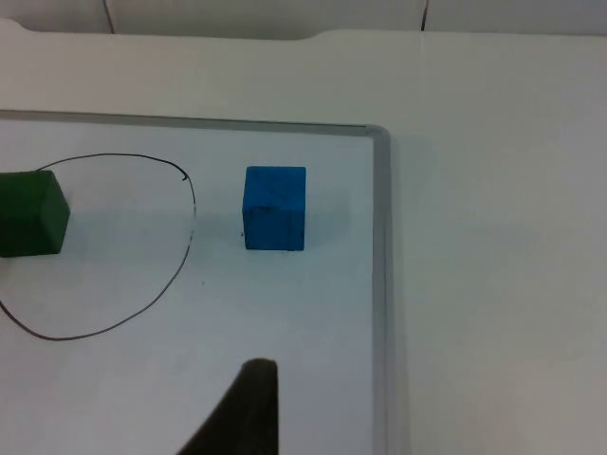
check: width of the blue cube at (275, 208) < 100 mm?
Yep
Estimate the physical length of the blue cube at (275, 208) from the picture. A rough figure will do.
Roughly 67 mm
please estimate depth for the blue cube at (275, 208)
A rough figure will do.
Roughly 438 mm
